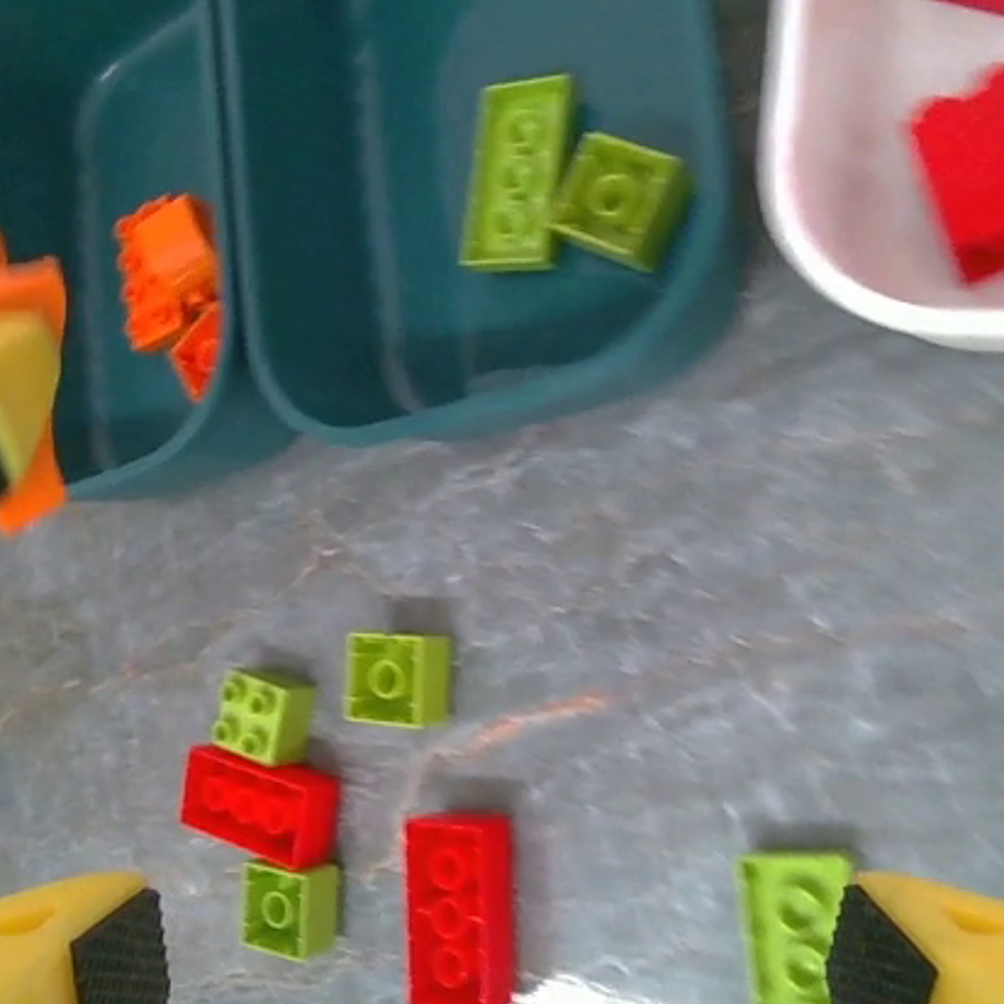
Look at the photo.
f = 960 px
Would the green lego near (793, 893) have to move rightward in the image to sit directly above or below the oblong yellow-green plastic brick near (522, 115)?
no
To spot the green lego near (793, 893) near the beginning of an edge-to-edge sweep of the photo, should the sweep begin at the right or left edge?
right
